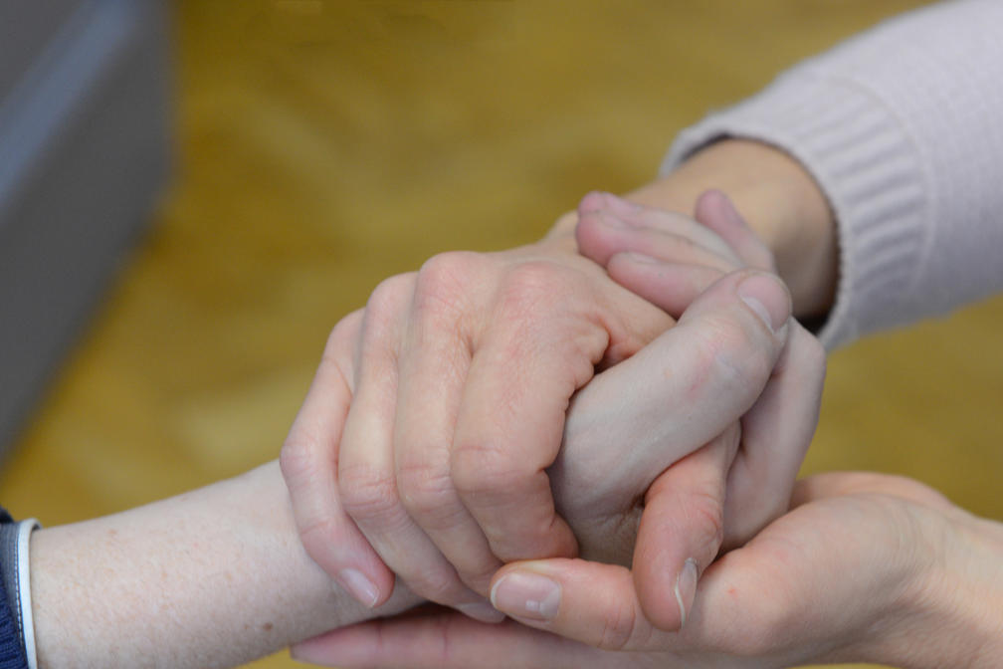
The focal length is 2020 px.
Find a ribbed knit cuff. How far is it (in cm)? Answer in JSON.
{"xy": [844, 177], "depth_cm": 62.0}
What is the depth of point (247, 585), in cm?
54.4
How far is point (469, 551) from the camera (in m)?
0.505
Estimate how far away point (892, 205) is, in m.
0.621
